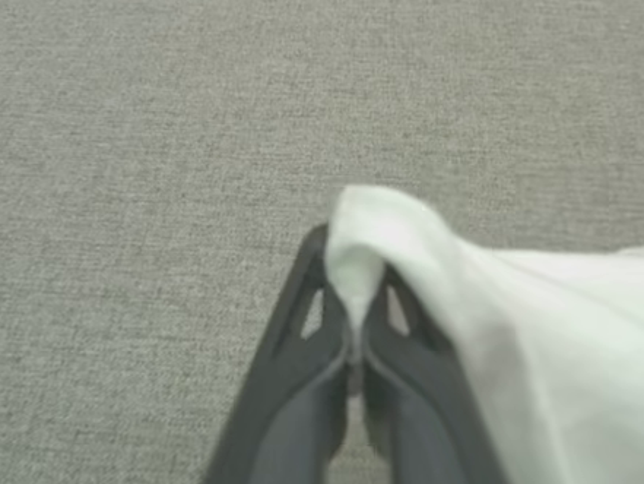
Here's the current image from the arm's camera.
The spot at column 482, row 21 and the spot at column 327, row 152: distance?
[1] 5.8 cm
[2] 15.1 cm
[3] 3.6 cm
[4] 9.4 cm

4

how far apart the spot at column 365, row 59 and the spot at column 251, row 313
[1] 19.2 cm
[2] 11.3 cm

2

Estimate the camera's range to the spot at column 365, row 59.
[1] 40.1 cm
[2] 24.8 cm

2

